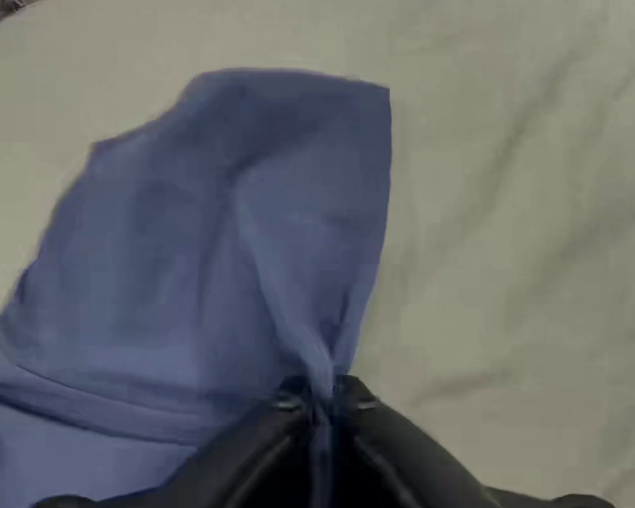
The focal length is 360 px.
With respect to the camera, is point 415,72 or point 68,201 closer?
point 415,72

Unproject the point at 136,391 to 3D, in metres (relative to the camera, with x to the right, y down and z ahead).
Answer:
(-0.094, 0.074, 0.166)

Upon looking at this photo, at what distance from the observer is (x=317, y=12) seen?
22.5 centimetres

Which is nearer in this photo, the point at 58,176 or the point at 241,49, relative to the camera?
the point at 58,176

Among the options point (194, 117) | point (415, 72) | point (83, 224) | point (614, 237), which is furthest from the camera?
point (194, 117)

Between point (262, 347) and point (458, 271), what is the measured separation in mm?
97

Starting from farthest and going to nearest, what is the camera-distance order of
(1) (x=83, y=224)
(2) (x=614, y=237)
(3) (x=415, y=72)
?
1. (1) (x=83, y=224)
2. (3) (x=415, y=72)
3. (2) (x=614, y=237)

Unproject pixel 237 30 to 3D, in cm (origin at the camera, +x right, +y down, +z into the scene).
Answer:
(-5.9, -16.2, 22.5)

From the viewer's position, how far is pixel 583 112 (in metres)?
0.164

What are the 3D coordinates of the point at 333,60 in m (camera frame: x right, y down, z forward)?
(0.010, -0.117, 0.196)

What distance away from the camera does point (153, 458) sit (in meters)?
0.151

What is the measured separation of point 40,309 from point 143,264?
0.083m

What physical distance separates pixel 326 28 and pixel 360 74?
2.37 inches

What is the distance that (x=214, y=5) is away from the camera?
9.94 inches

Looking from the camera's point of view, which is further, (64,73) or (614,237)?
(64,73)

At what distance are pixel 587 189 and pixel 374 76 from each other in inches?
5.14

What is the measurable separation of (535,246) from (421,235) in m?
0.051

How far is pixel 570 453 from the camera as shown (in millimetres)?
99

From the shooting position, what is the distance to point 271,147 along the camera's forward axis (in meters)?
0.214

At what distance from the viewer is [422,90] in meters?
0.178

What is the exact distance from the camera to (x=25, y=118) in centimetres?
22.0

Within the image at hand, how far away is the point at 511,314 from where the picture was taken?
124 mm

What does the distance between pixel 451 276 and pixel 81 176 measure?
25.6 cm
